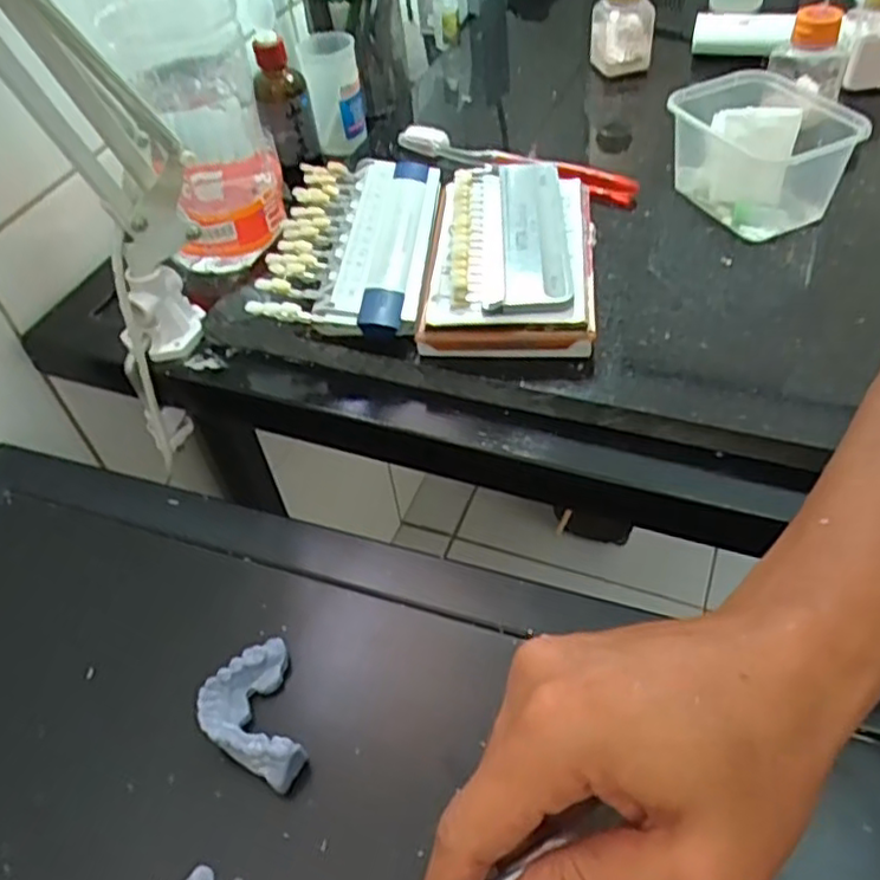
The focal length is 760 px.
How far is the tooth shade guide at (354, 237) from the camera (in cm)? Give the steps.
Endpoints: (245, 302), (419, 302)
Physical size ≈ 10.9 cm
Size in the image = 419 - 245 = 174 px
Distance = focal length * physical size / size in the image = 760 * 10.9 / 174 = 47.6 cm
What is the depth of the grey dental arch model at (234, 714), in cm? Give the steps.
Endpoints: (253, 645), (281, 795)
Physical size ≈ 7.1 cm
Size in the image = sqrt((281 - 253)^2 + (795 - 645)^2) = 153 px
Distance = focal length * physical size / size in the image = 760 * 7.1 / 153 = 35.3 cm
